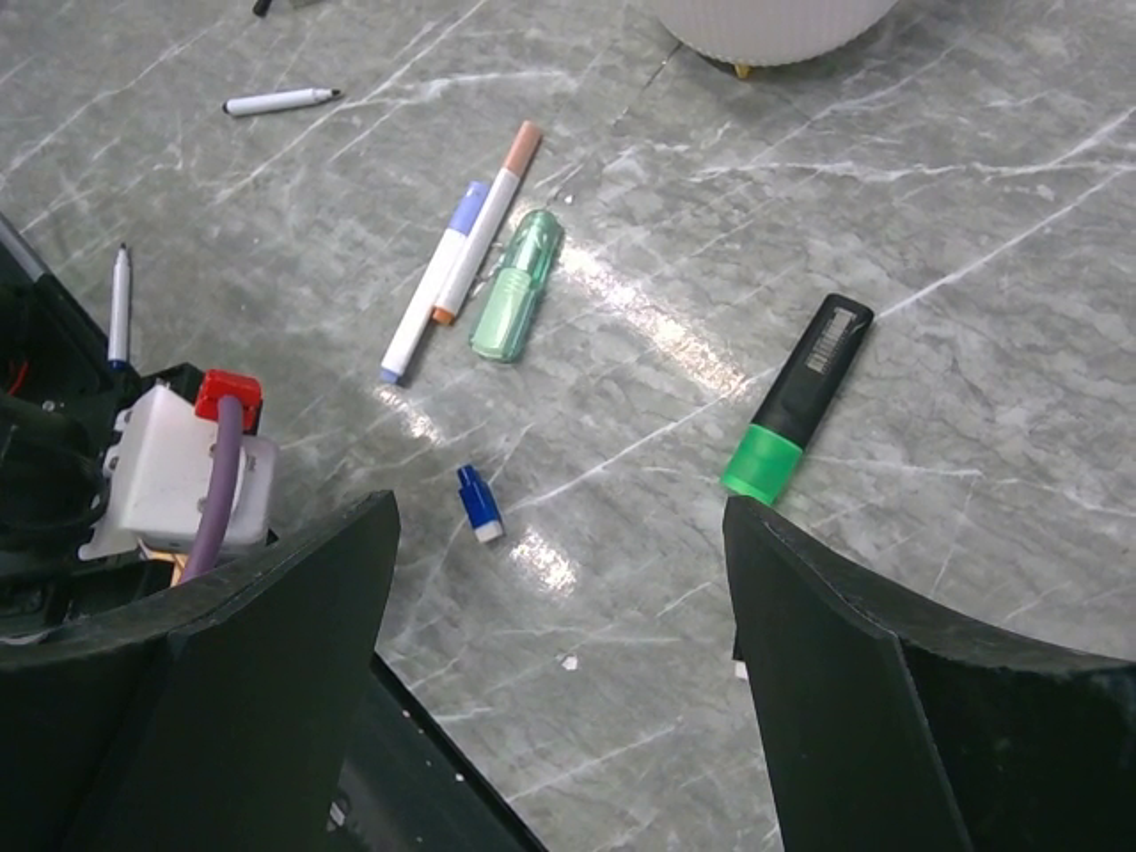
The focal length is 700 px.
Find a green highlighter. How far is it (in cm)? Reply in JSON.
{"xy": [794, 407], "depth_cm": 31.9}
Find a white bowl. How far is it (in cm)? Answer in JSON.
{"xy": [732, 31], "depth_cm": 32.1}
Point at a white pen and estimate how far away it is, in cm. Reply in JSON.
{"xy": [254, 105], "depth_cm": 45.3}
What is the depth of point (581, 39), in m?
0.401
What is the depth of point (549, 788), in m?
0.336
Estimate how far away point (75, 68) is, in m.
0.520
